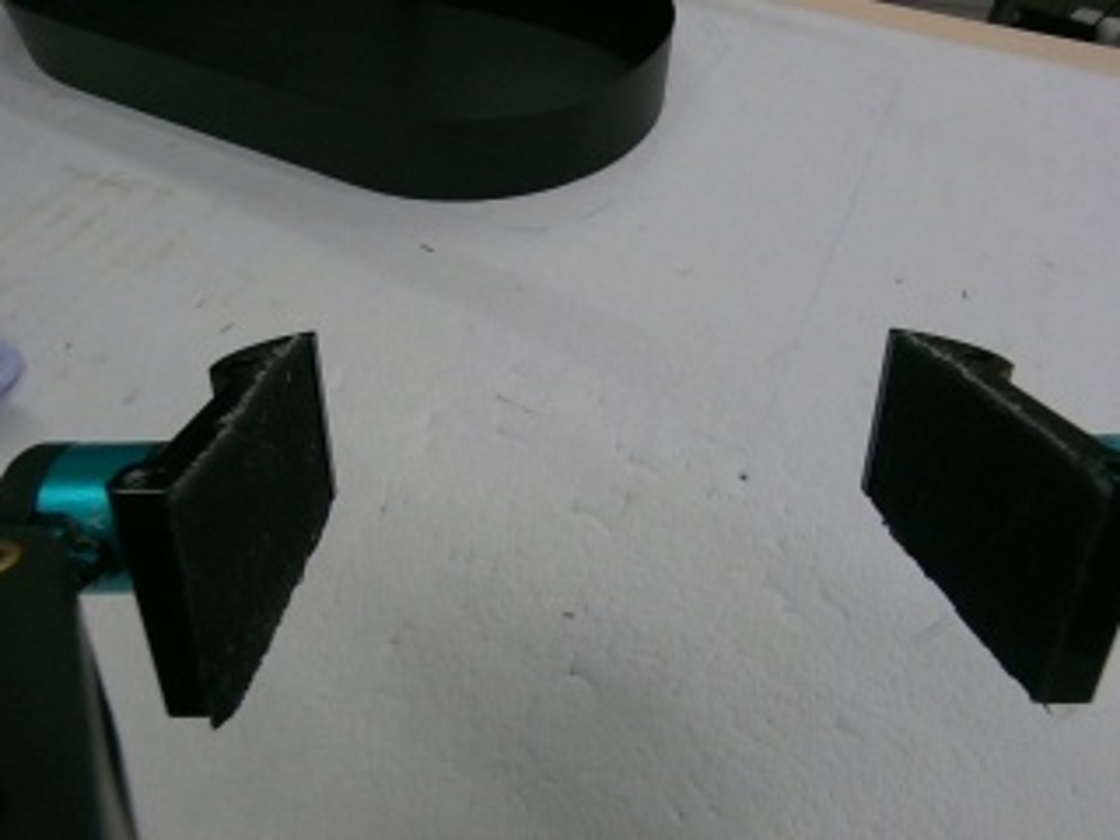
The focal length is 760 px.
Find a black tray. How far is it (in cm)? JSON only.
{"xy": [428, 96], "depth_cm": 29.8}
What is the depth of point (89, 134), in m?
0.284
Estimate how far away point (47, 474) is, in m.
0.081
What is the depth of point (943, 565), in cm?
9.6
